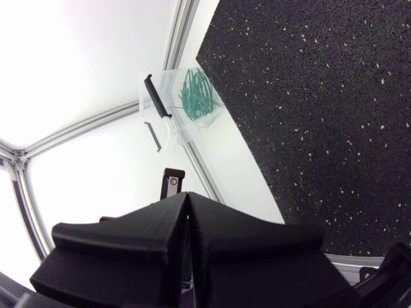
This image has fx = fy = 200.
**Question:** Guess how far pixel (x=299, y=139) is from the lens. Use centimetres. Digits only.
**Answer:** 32.2

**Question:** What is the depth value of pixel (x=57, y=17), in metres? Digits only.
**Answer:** 0.244

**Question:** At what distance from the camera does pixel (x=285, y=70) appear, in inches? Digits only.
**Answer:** 11.1

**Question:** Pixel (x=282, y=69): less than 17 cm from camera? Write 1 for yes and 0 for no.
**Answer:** 0

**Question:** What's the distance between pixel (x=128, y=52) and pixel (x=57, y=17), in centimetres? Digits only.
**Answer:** 26.8

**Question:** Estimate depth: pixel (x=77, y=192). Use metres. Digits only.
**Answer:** 0.651

